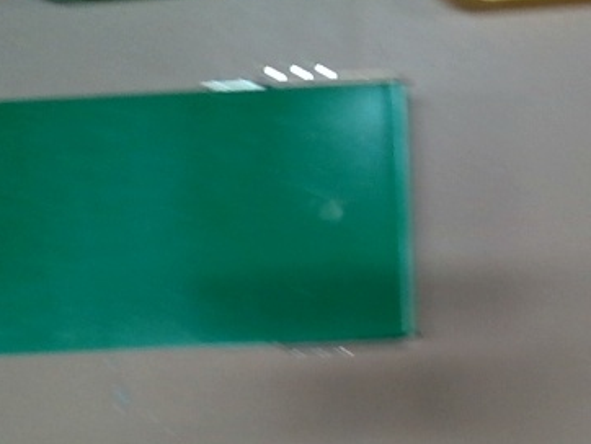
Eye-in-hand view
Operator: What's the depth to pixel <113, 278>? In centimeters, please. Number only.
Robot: 38.8
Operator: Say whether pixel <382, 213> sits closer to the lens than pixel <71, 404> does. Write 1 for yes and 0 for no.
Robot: 1
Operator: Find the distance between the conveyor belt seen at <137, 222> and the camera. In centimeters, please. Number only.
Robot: 38.2
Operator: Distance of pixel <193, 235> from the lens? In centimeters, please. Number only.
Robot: 37.9
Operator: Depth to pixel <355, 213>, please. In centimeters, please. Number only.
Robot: 36.7
